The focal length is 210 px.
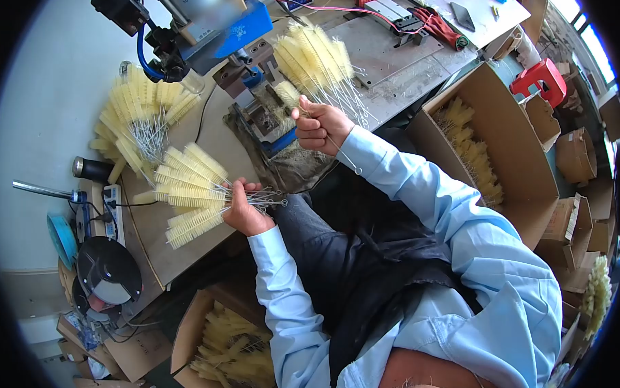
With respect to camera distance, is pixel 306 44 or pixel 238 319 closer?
pixel 306 44

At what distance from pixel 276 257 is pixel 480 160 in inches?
35.56

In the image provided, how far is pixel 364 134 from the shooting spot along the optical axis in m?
0.331

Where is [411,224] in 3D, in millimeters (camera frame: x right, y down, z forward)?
(252, 76, 474)

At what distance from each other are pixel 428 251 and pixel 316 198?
73.7 centimetres

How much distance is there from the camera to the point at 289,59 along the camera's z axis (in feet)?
1.165

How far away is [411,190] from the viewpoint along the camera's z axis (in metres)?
0.326

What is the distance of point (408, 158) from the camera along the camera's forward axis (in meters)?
0.327

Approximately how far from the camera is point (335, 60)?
391 mm

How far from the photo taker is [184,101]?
18.47 inches

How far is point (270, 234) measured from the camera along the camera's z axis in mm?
386

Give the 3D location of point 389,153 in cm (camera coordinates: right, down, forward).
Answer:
(13.2, -6.6, 32.6)

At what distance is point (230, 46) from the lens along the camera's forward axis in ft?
0.598

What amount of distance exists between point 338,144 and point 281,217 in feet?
0.771

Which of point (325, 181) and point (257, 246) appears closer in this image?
point (257, 246)

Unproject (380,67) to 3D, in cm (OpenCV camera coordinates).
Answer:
(17.3, -30.9, 42.5)

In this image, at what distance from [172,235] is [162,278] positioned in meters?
0.335

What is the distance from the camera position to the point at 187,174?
1.186 ft

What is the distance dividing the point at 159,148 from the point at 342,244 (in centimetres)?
57.5

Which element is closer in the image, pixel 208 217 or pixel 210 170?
pixel 208 217

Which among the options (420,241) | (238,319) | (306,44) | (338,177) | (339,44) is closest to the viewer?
(306,44)

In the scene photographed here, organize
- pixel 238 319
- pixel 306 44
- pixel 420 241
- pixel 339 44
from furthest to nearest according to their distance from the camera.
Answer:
pixel 238 319
pixel 420 241
pixel 339 44
pixel 306 44

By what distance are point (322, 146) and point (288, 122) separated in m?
0.109
